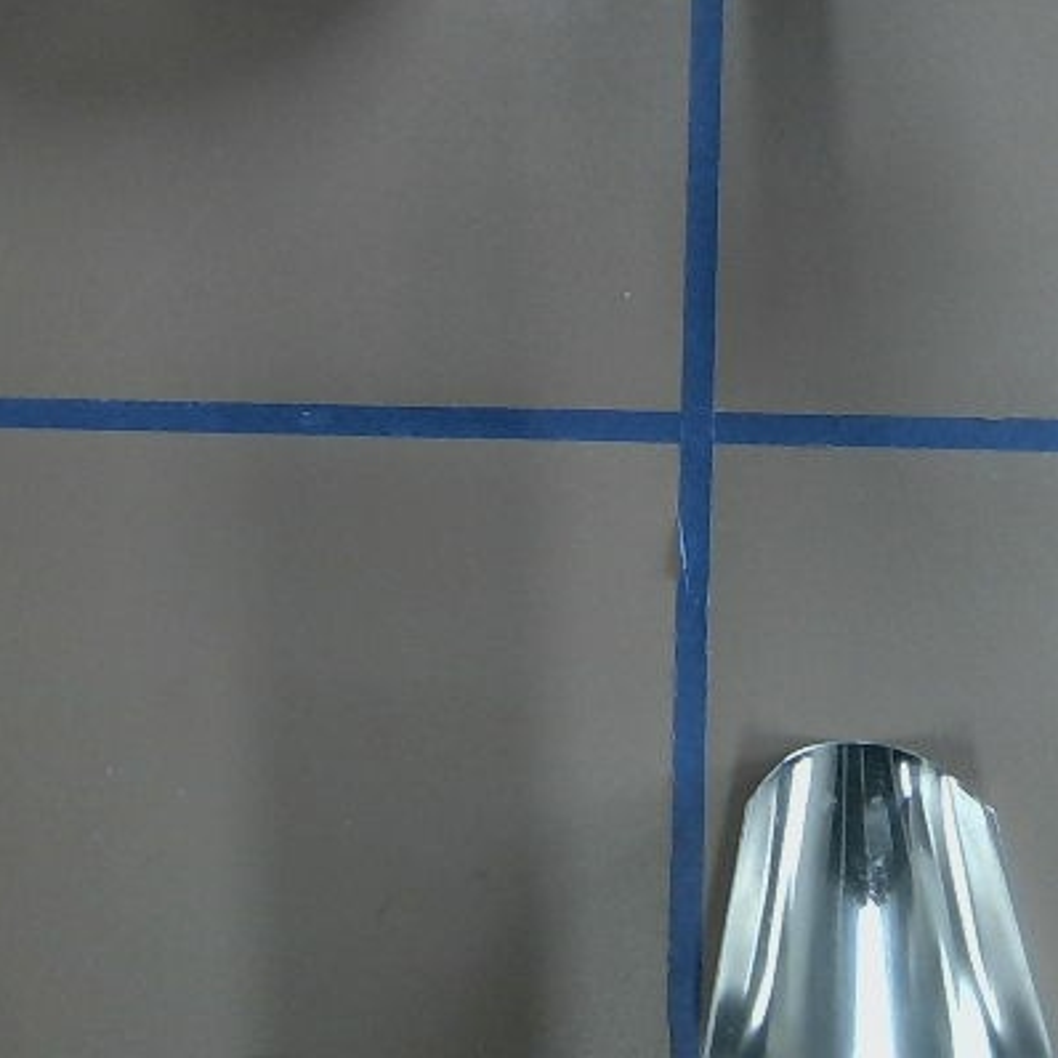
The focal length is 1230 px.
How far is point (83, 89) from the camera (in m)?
0.399
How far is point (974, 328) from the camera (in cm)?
37.5
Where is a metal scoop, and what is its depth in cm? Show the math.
Location: (870, 918)
Edges: (729, 901), (1008, 901)
Size in the image = 1008 - 729 = 279 px
Actual size: about 7.8 cm
Depth = focal length * actual size / size in the image = 1230 * 7.8 / 279 = 34.4 cm
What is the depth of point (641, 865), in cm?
37.0
